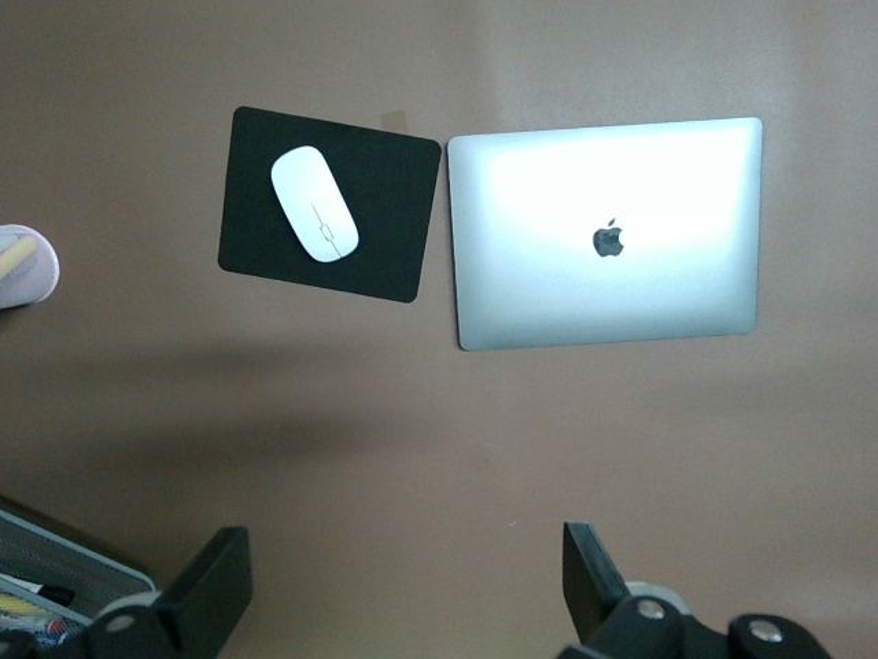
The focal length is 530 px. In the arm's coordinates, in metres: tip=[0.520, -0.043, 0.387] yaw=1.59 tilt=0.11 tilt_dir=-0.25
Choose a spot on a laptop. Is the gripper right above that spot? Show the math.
Laptop: at (605, 234)
Spot straight below the gripper: (443, 323)
Gap right in the picture: about 0.163 m
Gap up in the picture: about 0.087 m
Picture right, in the arm's axes = (cos(yaw), sin(yaw)) = (cos(1.59), sin(1.59)) = (-0.019, 1.000)
Picture up, in the arm's axes = (-sin(yaw), cos(yaw)) = (-1.000, -0.019)
Move = gap right * picture right + gap up * picture up = 0.163 * (-0.019, 1.000) + 0.087 * (-1.000, -0.019) = (-0.090, 0.161) m
New position = tip + move = (0.520, -0.043) + (-0.090, 0.161) = (0.430, 0.118) m
Distance to move = sqrt((-0.090)^2 + 0.161^2) = 0.184 m
Lined up (within 0.02 m)? 0.184 >= 0.02, so no
